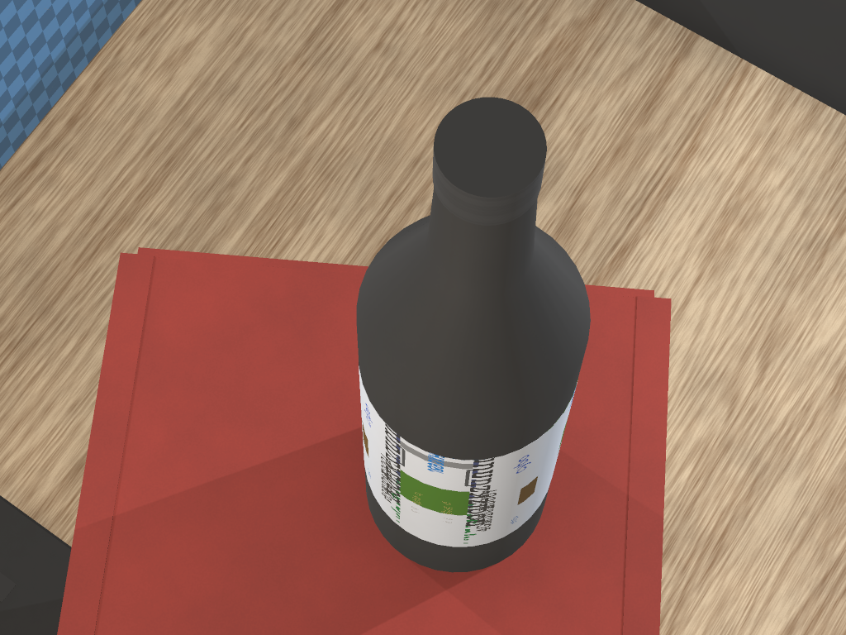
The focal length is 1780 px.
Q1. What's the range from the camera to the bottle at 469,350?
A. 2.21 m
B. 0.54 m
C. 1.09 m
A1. B

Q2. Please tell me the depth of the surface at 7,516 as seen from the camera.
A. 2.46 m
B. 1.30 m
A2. B

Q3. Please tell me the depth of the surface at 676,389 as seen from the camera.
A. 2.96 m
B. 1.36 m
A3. B

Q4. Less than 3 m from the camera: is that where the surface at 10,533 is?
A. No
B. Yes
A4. B

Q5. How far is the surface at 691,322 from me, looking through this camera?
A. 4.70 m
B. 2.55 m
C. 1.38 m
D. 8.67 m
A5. C

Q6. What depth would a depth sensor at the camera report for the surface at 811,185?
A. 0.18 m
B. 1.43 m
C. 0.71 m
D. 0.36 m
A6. B

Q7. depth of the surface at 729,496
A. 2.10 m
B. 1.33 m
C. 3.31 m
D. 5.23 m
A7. B

